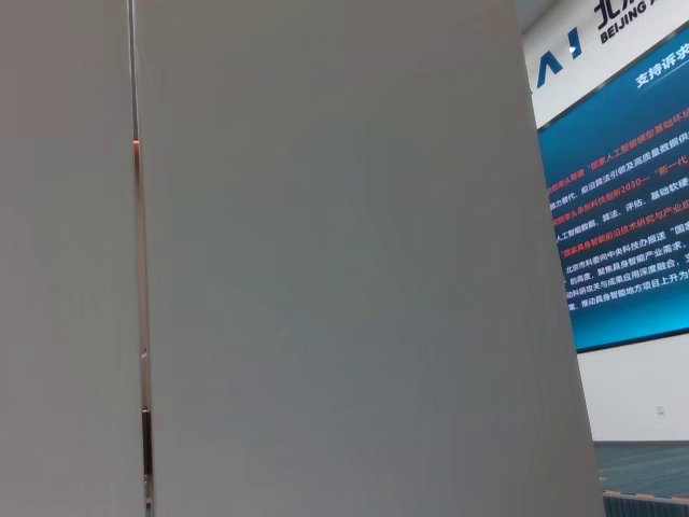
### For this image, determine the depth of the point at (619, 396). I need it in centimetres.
Approx. 557.1 cm.

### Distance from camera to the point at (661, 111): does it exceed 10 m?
No.

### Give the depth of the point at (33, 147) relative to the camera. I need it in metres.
Approx. 0.443 m.

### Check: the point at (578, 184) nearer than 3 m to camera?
No.

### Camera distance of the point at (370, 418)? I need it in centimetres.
Approx. 50.4 cm.

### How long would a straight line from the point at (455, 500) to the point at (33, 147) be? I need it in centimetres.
Approx. 40.6 cm.

